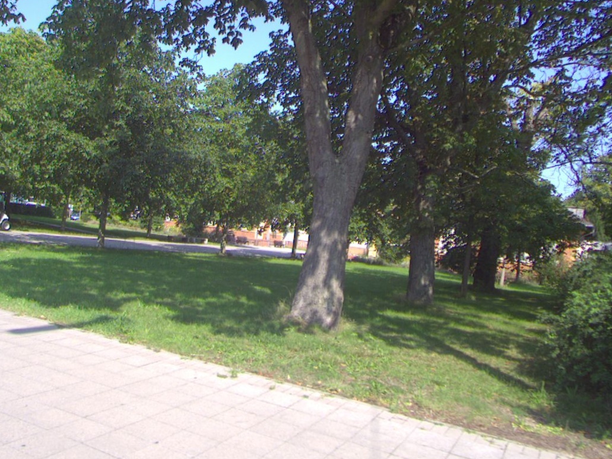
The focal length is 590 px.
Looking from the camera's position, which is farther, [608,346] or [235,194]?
[235,194]

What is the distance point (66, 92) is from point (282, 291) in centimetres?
1218

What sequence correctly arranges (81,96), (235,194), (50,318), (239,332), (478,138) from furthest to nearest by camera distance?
1. (235,194)
2. (81,96)
3. (478,138)
4. (239,332)
5. (50,318)

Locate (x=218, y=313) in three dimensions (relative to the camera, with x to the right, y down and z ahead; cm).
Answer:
(-131, 120, 859)

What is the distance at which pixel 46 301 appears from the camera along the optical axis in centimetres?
778

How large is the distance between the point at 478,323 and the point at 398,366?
242 inches

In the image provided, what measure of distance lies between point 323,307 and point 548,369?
288 cm

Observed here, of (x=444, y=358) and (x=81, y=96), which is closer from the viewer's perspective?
(x=444, y=358)

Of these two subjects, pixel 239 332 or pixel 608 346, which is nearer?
pixel 608 346

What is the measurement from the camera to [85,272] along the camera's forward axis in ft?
39.9

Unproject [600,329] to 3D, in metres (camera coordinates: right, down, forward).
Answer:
(3.06, 1.01, 6.43)

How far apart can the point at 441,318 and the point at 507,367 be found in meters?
4.40

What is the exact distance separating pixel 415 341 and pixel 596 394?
8.28 feet

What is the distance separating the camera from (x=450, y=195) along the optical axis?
13.5 m

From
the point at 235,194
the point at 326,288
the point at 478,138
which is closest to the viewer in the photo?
the point at 326,288

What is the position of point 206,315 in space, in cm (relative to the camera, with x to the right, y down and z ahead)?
(-145, 120, 839)

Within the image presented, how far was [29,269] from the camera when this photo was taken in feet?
37.5

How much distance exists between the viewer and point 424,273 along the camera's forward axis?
13308mm

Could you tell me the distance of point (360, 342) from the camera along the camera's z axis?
744 cm

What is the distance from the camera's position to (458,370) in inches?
267

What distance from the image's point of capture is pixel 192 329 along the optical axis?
720cm

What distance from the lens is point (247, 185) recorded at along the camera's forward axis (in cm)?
2758

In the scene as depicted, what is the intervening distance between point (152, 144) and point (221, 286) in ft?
28.5
